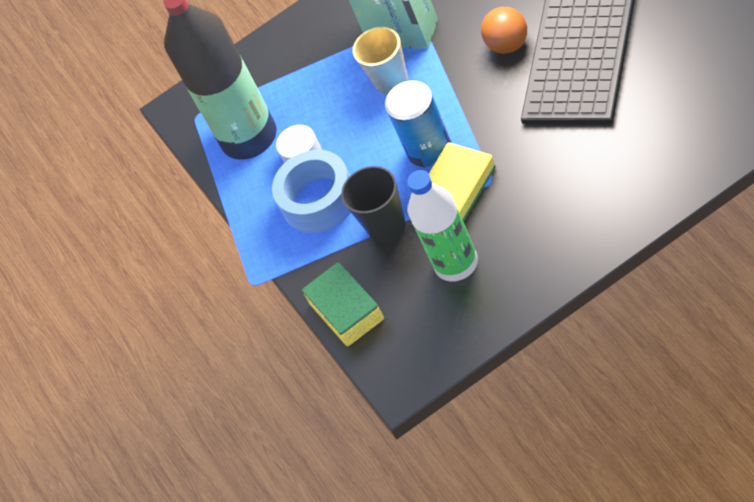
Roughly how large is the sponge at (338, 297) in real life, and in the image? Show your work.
Actual span ≈ 10.4 cm
Edges: (319, 276), (367, 331)
Span in the image = √((367 - 319)² + (331 - 276)²) = 73 px
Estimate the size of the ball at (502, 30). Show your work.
Actual span ≈ 6.5 cm
Edges: (481, 30), (527, 30)
Span in the image = 527 - 481 = 46 px
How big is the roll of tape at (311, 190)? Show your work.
Actual span ≈ 12.0 cm
Edges: (311, 150), (311, 232)
Span in the image = 232 - 150 = 82 px
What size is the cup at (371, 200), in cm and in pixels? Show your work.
Actual span ≈ 10.6 cm
Edges: (363, 168), (382, 242)
Span in the image = √((382 - 363)² + (242 - 168)²) = 76 px
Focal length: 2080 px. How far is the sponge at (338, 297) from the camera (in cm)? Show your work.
Depth = focal length · actual span / span in the image = 2080 · 10.4 / 73 = 296.3 cm
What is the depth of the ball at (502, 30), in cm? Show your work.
Depth = focal length · actual span / span in the image = 2080 · 6.5 / 46 = 293.9 cm
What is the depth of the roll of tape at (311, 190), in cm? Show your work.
Depth = focal length · actual span / span in the image = 2080 · 12.0 / 82 = 304.4 cm
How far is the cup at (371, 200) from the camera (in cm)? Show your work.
Depth = focal length · actual span / span in the image = 2080 · 10.6 / 76 = 290.1 cm
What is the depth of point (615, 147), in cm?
285.6
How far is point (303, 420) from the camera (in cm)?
363.5
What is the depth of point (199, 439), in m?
3.673
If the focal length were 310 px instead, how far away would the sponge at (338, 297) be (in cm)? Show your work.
Depth = focal length · actual span / span in the image = 310 · 10.4 / 73 = 44.2 cm
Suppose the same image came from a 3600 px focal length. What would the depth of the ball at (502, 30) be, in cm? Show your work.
Depth = focal length · actual span / span in the image = 3600 · 6.5 / 46 = 508.7 cm
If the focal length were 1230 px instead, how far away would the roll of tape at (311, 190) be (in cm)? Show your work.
Depth = focal length · actual span / span in the image = 1230 · 12.0 / 82 = 180.0 cm
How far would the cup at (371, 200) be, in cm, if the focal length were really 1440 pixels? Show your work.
Depth = focal length · actual span / span in the image = 1440 · 10.6 / 76 = 200.8 cm
